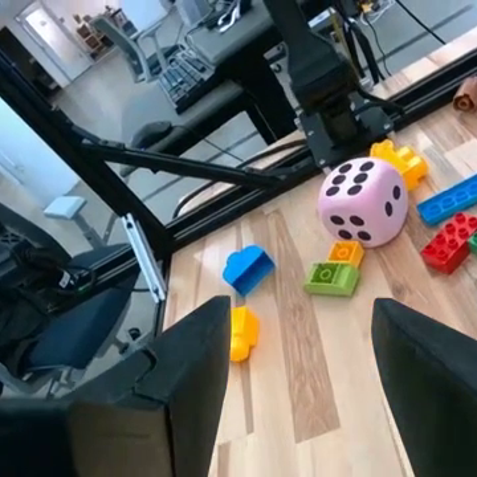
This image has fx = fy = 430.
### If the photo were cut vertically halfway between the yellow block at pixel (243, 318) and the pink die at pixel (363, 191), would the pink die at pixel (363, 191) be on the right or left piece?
right

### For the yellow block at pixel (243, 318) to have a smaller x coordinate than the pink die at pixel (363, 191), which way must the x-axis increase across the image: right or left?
right

